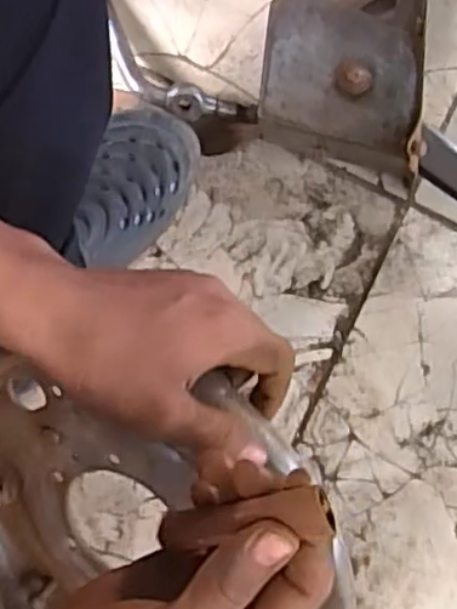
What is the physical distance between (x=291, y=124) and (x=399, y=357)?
0.702 feet

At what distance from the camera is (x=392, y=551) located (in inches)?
23.58

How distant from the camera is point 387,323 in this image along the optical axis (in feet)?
2.025

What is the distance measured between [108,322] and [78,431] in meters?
0.162

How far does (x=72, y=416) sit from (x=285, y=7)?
1.202 feet

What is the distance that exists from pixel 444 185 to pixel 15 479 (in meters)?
0.389

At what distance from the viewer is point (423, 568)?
59.5 cm

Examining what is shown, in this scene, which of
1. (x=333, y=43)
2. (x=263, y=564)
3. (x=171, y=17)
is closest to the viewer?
(x=263, y=564)

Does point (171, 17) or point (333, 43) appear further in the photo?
point (171, 17)

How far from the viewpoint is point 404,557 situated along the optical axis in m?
0.597

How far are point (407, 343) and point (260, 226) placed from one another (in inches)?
6.33

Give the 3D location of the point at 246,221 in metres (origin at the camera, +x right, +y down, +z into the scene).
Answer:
(0.016, -0.073, 0.632)

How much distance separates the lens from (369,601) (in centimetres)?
59.9

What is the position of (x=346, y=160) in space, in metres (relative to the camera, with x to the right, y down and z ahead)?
(0.102, -0.124, 0.614)

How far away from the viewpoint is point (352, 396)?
0.615m

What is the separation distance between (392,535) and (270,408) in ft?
0.833

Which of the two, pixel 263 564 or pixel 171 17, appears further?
pixel 171 17

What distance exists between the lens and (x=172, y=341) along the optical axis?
1.139 ft

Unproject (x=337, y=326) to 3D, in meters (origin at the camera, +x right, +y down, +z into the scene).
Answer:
(0.093, 0.018, 0.622)

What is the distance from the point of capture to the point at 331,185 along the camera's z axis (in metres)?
0.634

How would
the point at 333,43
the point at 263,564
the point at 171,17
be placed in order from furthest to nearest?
1. the point at 171,17
2. the point at 333,43
3. the point at 263,564

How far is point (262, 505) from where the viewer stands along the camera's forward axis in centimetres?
30.0
